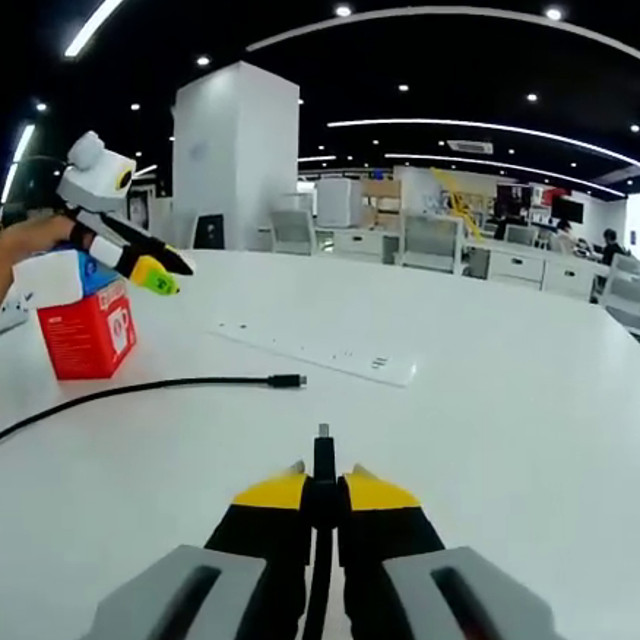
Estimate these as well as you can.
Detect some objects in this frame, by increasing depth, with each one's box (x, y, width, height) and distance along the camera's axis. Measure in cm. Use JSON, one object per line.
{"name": "red box", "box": [37, 281, 99, 99], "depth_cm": 25.4}
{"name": "white power strip", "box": [210, 321, 206, 66], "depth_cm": 31.7}
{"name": "white office chair", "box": [162, 210, 37, 40], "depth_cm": 150.7}
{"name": "white drawer cabinet", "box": [542, 262, 53, 39], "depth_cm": 163.0}
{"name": "white drawer cabinet", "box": [488, 250, 57, 35], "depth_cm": 184.9}
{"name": "white office chair", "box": [399, 212, 66, 63], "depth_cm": 200.9}
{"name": "white drawer cabinet", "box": [333, 229, 51, 33], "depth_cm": 227.5}
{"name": "white office chair", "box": [270, 210, 47, 46], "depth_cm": 249.1}
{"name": "white office chair", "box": [504, 224, 34, 23], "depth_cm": 342.1}
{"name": "black monitor", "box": [551, 197, 32, 27], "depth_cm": 379.0}

